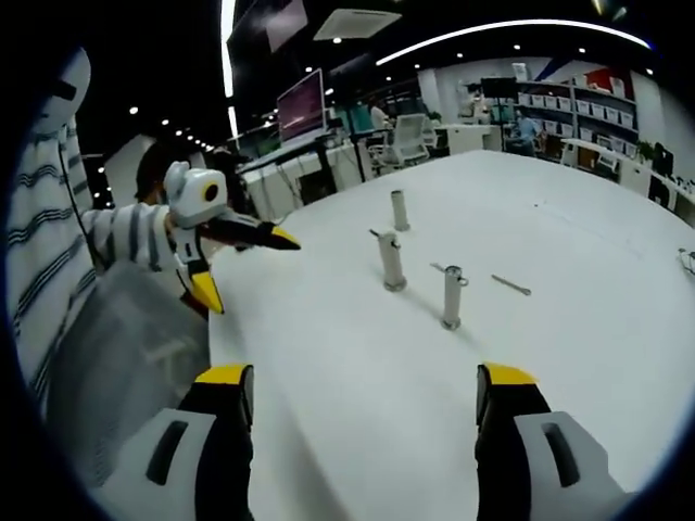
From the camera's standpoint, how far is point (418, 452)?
0.373ft

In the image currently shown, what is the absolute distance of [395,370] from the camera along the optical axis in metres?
0.175

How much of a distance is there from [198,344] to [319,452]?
0.767 feet

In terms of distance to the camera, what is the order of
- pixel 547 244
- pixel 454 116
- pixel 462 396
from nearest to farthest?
pixel 462 396 < pixel 547 244 < pixel 454 116

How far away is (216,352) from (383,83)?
620.3 centimetres

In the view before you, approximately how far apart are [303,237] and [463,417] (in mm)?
399

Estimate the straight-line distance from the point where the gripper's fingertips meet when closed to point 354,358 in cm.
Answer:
7.2

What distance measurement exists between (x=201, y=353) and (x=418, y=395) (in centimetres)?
27.8

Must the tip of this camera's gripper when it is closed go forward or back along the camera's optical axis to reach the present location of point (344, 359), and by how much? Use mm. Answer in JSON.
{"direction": "forward", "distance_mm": 70}

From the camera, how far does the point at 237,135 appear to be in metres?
4.163

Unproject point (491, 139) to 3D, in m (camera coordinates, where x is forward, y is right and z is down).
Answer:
(2.825, 2.135, -2.025)

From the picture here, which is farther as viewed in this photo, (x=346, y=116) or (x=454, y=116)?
(x=454, y=116)

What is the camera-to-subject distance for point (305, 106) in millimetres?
655

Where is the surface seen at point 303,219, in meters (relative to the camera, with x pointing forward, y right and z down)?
(0.524, -0.127, -0.109)

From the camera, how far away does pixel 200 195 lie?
21.5cm

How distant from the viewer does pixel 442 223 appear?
14.31 inches

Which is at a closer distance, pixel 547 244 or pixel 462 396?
pixel 462 396

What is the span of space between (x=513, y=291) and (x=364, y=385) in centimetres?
18.0

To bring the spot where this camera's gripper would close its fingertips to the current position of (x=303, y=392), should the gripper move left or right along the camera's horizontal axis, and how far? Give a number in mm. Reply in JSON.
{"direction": "left", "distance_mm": 51}

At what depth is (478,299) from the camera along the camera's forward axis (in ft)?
0.703

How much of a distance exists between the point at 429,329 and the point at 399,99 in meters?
6.195

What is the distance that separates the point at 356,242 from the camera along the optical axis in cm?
37.2

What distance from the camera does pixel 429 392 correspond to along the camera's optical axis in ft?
0.495

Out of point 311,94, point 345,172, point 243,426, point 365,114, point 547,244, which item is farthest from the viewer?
point 345,172

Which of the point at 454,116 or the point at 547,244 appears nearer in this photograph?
the point at 547,244

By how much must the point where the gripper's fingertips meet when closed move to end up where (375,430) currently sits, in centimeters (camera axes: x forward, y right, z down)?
(1.0, 0.9, 5.7)

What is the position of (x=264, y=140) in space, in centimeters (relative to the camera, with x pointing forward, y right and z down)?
(441.9, -214.1, -288.3)
